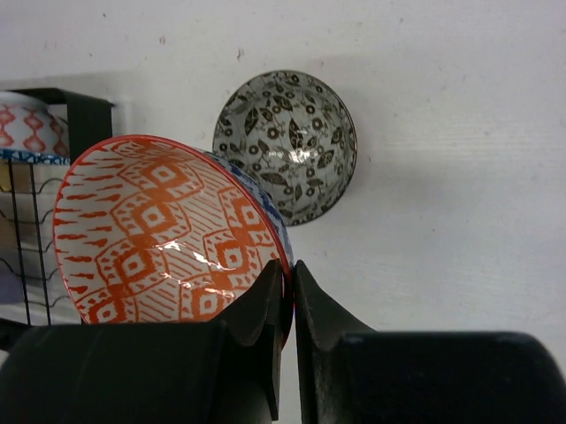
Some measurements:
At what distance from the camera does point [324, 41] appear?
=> 296 mm
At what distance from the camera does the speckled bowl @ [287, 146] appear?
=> 309 mm
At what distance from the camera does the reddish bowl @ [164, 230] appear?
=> 183 mm
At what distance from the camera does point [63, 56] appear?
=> 395 mm
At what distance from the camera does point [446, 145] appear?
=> 275 mm
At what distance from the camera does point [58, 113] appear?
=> 372 mm
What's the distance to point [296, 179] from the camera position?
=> 303 mm
